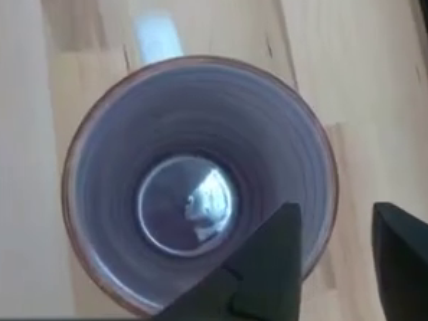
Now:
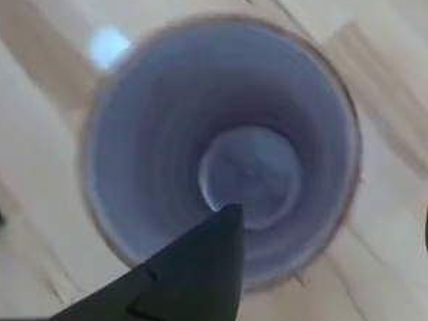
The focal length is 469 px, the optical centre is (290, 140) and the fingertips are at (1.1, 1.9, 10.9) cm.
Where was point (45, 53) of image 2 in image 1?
out of view
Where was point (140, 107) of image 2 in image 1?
[155, 102]
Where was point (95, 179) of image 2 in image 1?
[85, 144]
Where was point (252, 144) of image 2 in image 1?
[202, 177]
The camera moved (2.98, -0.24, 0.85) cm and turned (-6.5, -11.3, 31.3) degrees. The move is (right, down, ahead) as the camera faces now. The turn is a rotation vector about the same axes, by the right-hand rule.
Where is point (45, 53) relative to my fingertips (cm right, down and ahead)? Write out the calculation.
Same point in image 1: out of view, so can't triangulate
Depth ~ 25.6 cm
Right of the camera = (x - centre x) * depth / focal length = (45 - 290) * 25.6 / 469 = -13.4 cm
Down from the camera = (y - centre y) * depth / focal length = (53 - 140) * 25.6 / 469 = -4.7 cm
From the fingertips = (right, down, depth) - fingertips = (-13.4, -4.7, 25.6) - (1.1, 1.9, 10.9) = (-14.5, -6.6, 14.7) cm
Between the fingers? no
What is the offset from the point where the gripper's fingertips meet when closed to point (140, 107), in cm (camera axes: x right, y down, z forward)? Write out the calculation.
Same point in image 1: (155, 102)
Lens distortion: small
With the camera's turn undone = (155, 102) rotated by (6.5, 11.3, -31.3) degrees = (232, 102)
Disparity in x = 232 - 140 = 92 px
Pixels from centre = 232 - 290 = -58 px
Depth = (focal length * move right - pixels from centre * move ahead) / disparity = (469 * 2.98 - (-58) * 0.85) / 92 = (1397.62 - (-49.3)) / 92 = 1446.92 / 92 = 15.7 cm
Right of the camera = (x - centre x) * depth / focal length = (140 - 290) * 15.7 / 469 = -5.0 cm
Down from the camera = (y - centre y) * depth / focal length = (107 - 140) * 15.7 / 469 = -1.1 cm
From the fingertips = (right, down, depth) - fingertips = (-5.0, -1.1, 15.7) - (1.1, 1.9, 10.9) = (-6.1, -3.0, 4.8) cm
Between the fingers? no
